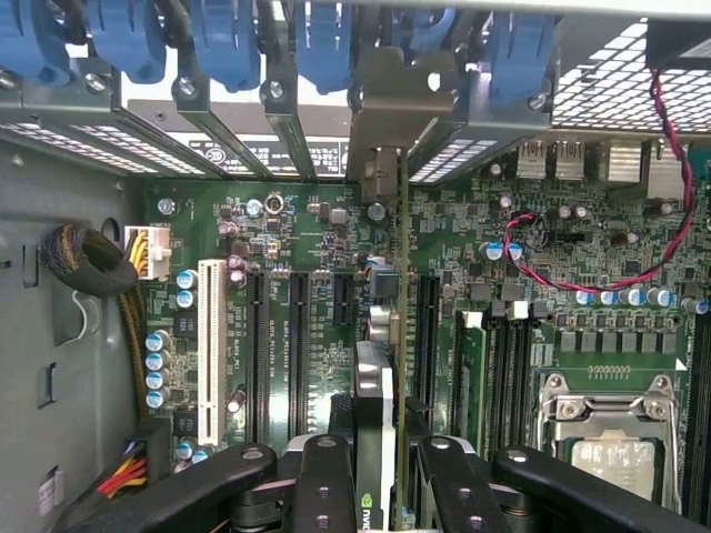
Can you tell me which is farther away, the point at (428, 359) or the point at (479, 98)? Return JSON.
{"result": "point at (428, 359)"}
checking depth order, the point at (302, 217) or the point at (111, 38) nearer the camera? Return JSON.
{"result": "point at (111, 38)"}
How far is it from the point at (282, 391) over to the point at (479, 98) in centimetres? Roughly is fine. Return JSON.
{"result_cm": 16}
